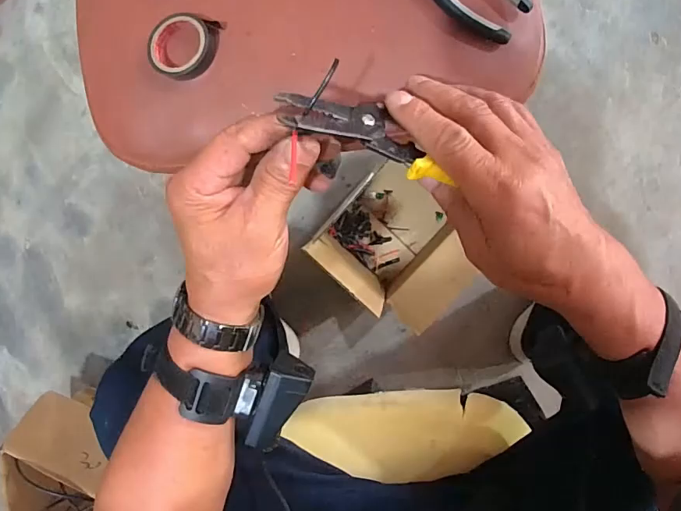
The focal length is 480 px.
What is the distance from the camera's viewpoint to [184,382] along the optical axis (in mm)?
284

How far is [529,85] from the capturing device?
0.323 meters

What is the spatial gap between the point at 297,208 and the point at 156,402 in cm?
53.8

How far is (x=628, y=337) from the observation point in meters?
0.246

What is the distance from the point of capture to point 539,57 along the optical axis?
12.61 inches

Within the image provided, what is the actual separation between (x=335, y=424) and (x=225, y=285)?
0.366m

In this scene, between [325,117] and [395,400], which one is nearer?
[325,117]

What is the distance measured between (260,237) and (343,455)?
15.09 inches

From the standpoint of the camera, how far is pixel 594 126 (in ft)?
2.416

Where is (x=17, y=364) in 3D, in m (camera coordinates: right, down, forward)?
(-0.750, 0.255, 0.916)

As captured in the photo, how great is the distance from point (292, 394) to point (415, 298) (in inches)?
16.08

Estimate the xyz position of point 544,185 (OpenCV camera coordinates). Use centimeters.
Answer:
(10.8, -3.7, 23.5)

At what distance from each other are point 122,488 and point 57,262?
74.2 cm

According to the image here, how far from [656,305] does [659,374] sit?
42 mm

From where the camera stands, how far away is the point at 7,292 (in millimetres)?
886

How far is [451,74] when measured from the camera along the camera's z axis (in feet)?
1.049

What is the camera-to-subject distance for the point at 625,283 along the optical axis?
0.822 ft

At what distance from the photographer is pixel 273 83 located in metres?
0.328

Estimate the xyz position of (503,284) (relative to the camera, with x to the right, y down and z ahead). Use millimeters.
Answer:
(94, 16, 265)
